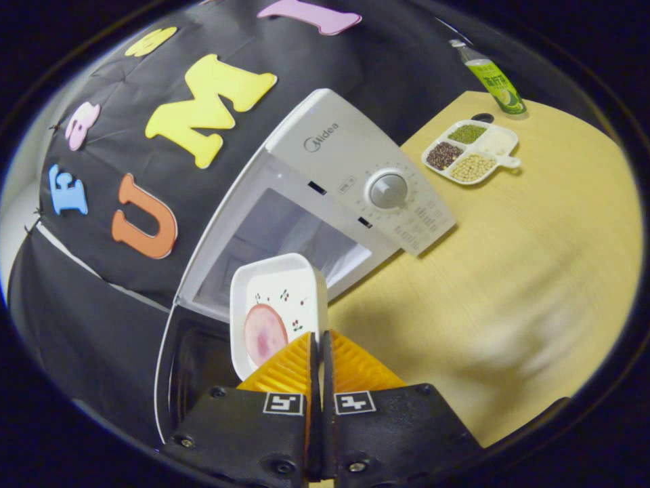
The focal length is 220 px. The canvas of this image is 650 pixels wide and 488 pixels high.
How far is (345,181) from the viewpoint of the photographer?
19.4 cm

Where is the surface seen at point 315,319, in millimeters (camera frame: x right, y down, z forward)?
(-6, 58, 139)

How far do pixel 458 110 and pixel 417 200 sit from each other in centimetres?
38.8

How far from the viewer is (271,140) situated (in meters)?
0.162

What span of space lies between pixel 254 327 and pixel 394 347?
0.173 meters

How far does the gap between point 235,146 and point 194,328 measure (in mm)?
531

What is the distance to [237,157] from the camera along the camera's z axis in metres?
0.542

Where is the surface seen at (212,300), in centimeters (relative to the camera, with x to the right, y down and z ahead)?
(-19.8, 11.4, 33.7)

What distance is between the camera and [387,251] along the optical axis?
31.3 centimetres

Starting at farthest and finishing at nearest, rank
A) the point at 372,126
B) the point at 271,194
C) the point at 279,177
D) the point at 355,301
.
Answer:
1. the point at 355,301
2. the point at 271,194
3. the point at 279,177
4. the point at 372,126

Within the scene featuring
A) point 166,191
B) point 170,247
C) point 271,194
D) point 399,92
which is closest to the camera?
point 271,194

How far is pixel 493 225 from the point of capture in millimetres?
212

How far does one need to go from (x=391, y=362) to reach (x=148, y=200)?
0.843m

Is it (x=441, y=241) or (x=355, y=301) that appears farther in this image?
(x=355, y=301)

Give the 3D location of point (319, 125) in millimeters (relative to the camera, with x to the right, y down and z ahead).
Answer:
(-3, -112, 155)

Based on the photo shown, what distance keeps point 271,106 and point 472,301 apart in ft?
2.106

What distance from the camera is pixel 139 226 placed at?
0.604 meters

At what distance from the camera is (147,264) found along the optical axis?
0.713 meters

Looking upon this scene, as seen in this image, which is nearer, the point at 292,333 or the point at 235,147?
the point at 292,333

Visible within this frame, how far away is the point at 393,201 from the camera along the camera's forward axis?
0.209 meters

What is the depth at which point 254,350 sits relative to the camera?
18.6 cm

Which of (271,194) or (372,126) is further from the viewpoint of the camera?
(271,194)

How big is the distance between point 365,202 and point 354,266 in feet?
0.483
